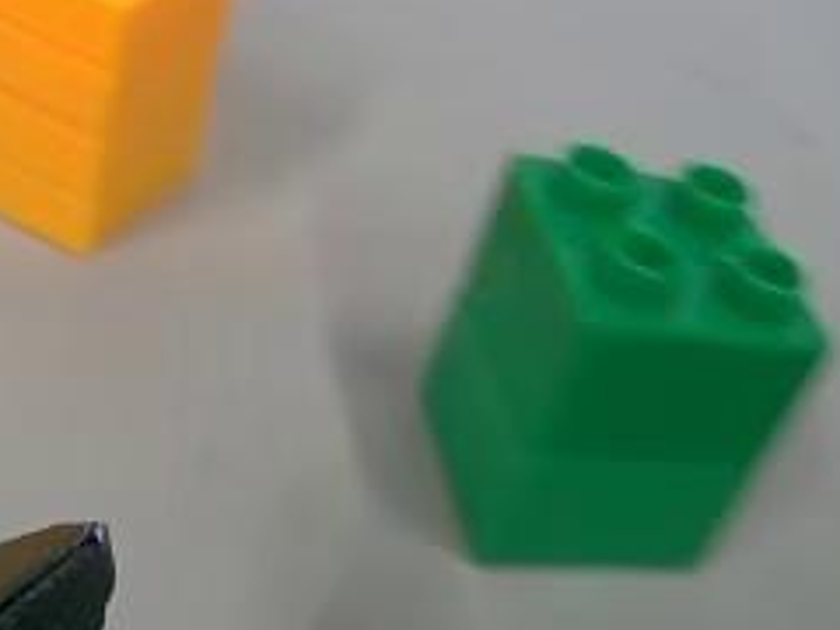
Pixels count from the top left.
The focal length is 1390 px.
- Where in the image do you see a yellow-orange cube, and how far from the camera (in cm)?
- <64, 40>, 16.5 cm
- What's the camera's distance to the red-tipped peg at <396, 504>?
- This image doesn't seem to have a red-tipped peg in it.
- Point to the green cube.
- <621, 362>
